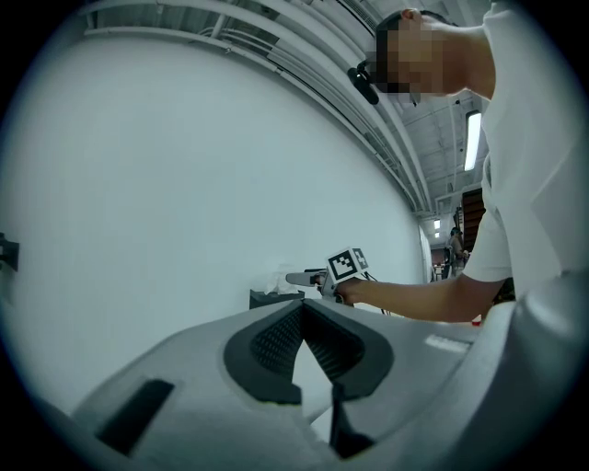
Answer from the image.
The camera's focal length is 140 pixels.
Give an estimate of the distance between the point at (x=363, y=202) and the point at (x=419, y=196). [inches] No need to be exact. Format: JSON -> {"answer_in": 88}
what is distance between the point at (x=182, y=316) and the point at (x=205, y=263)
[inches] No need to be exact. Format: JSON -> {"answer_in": 7}
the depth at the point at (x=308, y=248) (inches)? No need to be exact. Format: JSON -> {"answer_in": 25}
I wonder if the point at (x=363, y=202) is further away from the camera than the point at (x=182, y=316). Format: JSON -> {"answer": true}
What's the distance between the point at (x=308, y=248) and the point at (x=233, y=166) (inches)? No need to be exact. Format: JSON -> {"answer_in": 19}
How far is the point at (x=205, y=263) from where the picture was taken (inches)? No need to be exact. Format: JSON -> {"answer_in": 15}
